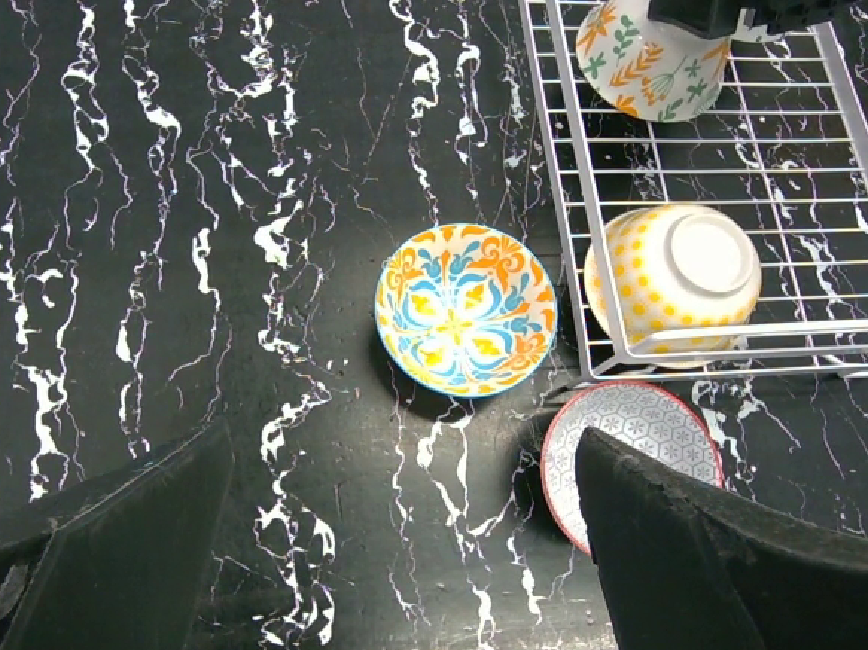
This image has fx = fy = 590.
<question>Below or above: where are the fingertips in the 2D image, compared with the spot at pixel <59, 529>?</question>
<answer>Above</answer>
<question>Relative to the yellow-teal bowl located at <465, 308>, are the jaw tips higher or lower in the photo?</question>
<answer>Lower</answer>
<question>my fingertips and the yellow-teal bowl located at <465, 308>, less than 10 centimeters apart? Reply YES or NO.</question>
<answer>NO</answer>
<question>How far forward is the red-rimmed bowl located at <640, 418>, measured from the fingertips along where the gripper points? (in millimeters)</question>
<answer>~147 millimeters</answer>
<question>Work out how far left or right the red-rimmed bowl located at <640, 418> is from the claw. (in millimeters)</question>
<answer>Right: 161 millimeters</answer>
